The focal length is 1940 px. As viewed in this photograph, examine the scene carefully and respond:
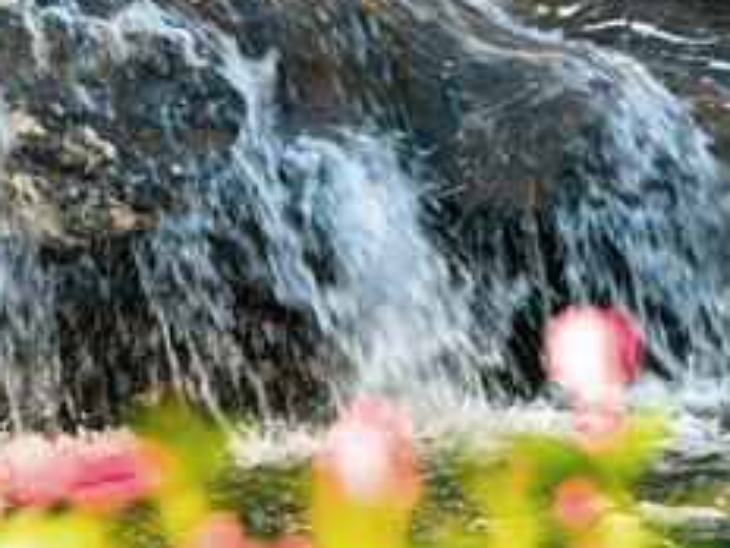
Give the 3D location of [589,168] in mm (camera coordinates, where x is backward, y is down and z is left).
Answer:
(-5957, -322, -684)

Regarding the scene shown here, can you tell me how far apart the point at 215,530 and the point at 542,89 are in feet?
14.2

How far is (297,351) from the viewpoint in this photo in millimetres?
5452

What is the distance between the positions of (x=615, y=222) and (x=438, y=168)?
23.7 inches

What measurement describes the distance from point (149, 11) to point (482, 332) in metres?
1.37

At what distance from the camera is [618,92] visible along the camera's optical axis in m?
6.28

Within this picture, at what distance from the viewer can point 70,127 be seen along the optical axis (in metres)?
5.02

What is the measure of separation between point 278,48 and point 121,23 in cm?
58

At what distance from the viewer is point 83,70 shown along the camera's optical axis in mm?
5155

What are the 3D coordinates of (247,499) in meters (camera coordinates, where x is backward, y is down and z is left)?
(-4.18, 0.48, 0.25)

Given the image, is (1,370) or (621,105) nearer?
(1,370)

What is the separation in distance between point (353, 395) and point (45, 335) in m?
0.94

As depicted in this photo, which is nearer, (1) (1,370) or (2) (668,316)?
(1) (1,370)

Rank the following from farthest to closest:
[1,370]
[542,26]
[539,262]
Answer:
[542,26]
[539,262]
[1,370]

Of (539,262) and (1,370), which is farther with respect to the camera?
(539,262)

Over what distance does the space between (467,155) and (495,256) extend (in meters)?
0.31

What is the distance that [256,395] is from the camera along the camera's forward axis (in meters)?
5.35

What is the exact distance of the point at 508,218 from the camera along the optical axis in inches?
229

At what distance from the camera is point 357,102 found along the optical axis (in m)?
5.88

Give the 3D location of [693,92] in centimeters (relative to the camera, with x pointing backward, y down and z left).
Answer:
(-656, -61, -110)

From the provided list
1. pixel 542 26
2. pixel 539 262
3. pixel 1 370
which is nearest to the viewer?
pixel 1 370

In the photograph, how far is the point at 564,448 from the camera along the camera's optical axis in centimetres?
187

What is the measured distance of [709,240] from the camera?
248 inches
